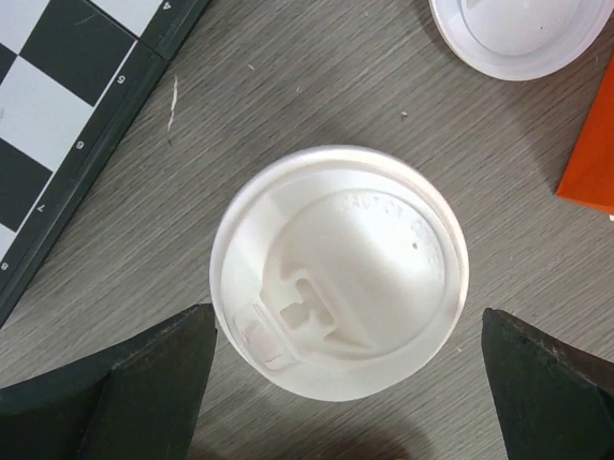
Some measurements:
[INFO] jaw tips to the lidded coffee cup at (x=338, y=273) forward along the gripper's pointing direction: 0.3in
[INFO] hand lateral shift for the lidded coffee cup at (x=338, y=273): 0.1in to the left
